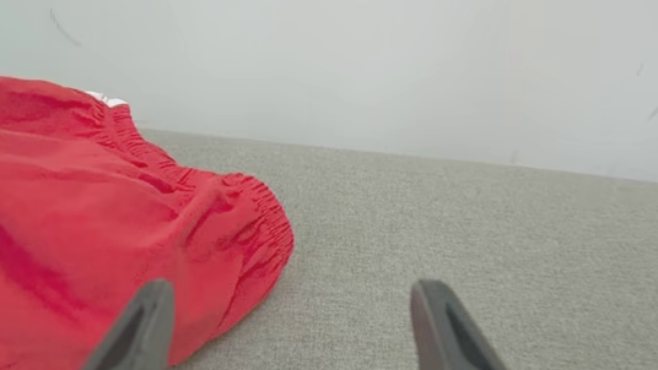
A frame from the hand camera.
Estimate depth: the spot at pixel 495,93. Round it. About 57 centimetres.
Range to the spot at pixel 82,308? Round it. 19 centimetres or so.
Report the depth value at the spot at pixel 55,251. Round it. It's 18 centimetres away.
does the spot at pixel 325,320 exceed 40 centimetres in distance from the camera no
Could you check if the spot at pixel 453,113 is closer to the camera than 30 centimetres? no
